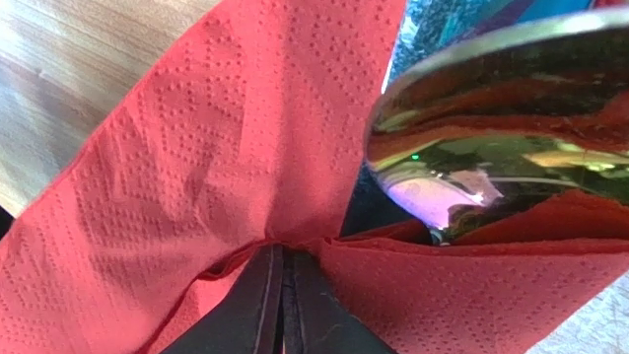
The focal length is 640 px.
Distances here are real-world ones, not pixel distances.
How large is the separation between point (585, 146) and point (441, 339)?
5.1cm

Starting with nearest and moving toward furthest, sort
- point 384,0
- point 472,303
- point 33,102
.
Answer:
point 384,0 < point 472,303 < point 33,102

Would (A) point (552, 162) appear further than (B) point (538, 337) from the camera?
No

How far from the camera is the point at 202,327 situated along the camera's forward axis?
9.4 cm

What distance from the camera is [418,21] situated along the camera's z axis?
8.8 cm

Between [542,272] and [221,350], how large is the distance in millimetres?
50

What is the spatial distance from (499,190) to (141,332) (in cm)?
8.9

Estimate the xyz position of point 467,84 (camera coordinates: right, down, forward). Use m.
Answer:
(0.020, -0.012, 0.086)

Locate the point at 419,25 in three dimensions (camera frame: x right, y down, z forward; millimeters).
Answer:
(14, -21, 88)

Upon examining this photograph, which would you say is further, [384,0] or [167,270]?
[167,270]

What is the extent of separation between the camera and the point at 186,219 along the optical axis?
12.7cm

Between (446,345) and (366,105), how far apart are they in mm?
51

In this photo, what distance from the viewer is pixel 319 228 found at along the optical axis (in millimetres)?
122

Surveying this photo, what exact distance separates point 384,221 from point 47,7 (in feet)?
0.297

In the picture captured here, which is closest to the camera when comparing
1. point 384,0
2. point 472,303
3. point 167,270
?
point 384,0

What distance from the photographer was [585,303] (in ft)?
0.330

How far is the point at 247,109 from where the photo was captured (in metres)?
0.110

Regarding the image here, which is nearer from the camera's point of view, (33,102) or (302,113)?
(302,113)

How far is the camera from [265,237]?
0.127 metres

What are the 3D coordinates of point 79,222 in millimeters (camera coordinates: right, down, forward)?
(-49, 9, 130)

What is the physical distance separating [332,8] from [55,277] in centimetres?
8.8

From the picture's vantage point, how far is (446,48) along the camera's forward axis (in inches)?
3.42

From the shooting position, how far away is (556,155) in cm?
8.7
